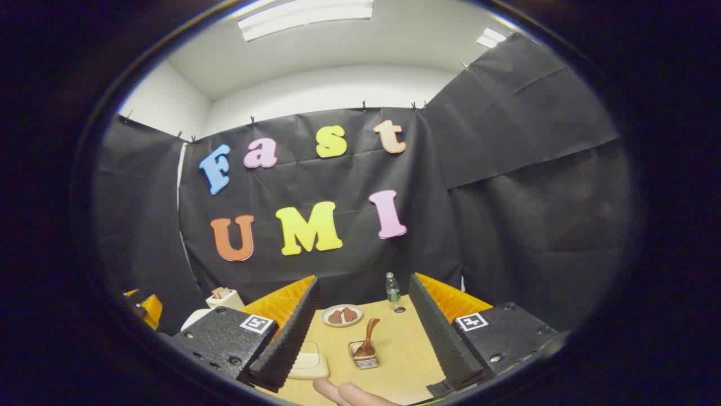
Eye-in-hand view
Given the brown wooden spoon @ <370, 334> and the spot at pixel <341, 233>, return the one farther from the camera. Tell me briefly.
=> The spot at pixel <341, 233> is the more distant one.
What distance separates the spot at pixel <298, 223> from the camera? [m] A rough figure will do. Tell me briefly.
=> Around 0.97 m.
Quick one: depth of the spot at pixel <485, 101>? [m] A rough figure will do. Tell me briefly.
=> Roughly 0.61 m from the viewpoint.
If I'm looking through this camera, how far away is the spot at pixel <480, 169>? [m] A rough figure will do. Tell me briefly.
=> That's 0.79 m.
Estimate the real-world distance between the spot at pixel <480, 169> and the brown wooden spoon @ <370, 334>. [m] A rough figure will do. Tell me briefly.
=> Roughly 0.97 m in a straight line.
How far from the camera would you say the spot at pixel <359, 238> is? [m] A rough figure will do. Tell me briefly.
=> 0.98 m.
